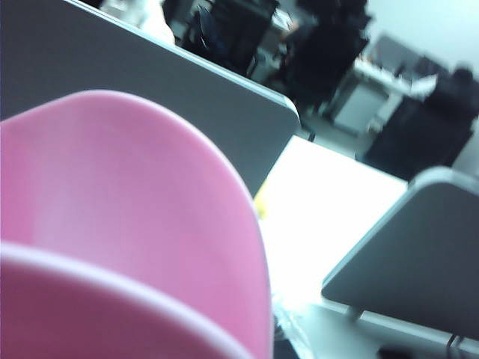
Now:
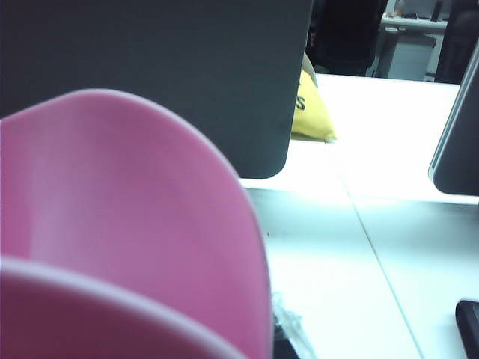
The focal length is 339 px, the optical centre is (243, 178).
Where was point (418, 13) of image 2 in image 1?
[384, 63]
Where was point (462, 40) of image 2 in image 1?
[402, 125]
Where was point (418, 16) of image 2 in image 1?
[383, 67]
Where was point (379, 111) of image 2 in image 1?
[310, 193]
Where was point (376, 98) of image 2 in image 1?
[314, 175]
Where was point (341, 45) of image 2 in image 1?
[310, 76]
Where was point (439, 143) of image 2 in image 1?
[333, 275]
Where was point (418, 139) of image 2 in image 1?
[329, 235]
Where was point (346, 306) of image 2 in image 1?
out of view
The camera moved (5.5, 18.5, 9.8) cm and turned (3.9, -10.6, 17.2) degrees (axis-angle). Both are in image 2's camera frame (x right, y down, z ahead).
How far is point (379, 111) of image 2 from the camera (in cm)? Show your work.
Match in image 1: (310, 193)
Lens distortion: small
Without the rotation = (310, 193) rotated by (-3.9, 10.6, -17.2) degrees = (383, 186)
Parallax in y = 186 - 111 = 75 px
Pixels from centre = 186 - 178 = 8 px
Depth = (focal length * move down - pixels from centre * move ahead) / parallax = (339 * 18.5 - 8 * 9.8) / 75 = (6271.5 - 78.4) / 75 = 6193.1 / 75 = 82.6 cm
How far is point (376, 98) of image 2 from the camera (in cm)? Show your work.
Match in image 1: (314, 175)
Lens distortion: small
Without the rotation = (314, 175) rotated by (-3.9, 10.6, -17.2) degrees = (381, 166)
Parallax in y = 166 - 98 = 68 px
Pixels from centre = 166 - 178 = -12 px
Depth = (focal length * move down - pixels from centre * move ahead) / parallax = (339 * 18.5 - (-12) * 9.8) / 68 = (6271.5 - (-117.6)) / 68 = 6389.1 / 68 = 94.0 cm
